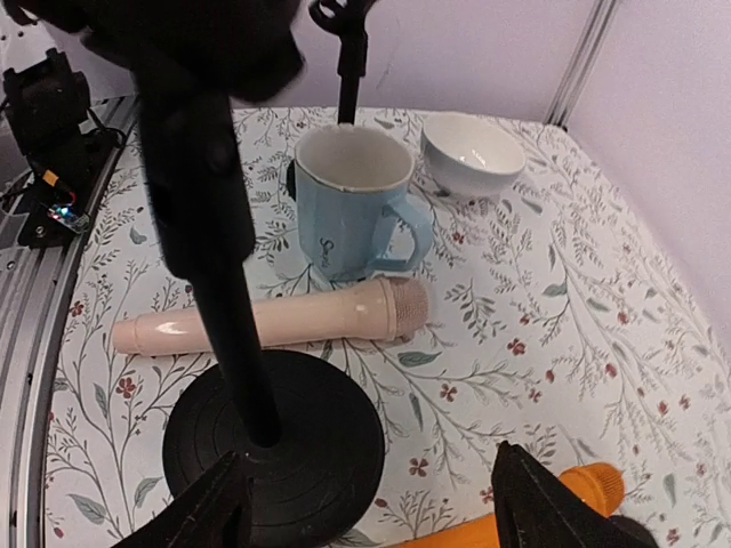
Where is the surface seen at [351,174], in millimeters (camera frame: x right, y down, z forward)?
(-12, -73, 287)

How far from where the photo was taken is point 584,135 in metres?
0.61

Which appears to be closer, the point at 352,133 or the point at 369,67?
the point at 352,133

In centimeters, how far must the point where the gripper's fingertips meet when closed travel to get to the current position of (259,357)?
5.2

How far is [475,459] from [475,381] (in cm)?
6.2

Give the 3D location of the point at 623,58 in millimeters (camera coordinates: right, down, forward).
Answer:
(427, -354, 484)

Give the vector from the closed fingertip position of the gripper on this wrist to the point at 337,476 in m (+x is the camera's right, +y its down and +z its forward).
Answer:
(-0.015, 0.042, 0.069)

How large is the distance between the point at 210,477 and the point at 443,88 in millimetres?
655

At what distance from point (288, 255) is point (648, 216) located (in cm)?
53.2

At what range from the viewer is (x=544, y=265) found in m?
0.38

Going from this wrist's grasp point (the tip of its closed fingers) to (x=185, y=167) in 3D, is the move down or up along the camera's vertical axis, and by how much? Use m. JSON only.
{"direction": "up", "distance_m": 0.074}

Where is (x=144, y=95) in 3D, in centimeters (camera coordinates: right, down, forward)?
(-4.4, -3.5, 6.3)

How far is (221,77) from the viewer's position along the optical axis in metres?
0.07

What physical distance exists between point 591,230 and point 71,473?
57.9 cm

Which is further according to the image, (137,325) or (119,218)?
(119,218)

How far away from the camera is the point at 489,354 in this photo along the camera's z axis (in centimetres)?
30.4

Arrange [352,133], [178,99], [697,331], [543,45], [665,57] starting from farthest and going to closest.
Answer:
[543,45] → [665,57] → [697,331] → [352,133] → [178,99]

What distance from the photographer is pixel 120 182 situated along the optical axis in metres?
0.37

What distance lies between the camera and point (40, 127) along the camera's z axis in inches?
9.97

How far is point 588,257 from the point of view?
0.40m

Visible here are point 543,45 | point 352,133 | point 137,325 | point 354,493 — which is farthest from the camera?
point 543,45

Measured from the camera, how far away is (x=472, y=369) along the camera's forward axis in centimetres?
29.3

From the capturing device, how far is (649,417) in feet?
0.92

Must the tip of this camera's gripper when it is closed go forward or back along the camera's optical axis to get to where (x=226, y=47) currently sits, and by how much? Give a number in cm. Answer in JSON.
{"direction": "back", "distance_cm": 3.0}

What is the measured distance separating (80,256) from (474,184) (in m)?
0.40

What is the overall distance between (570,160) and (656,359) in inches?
13.67
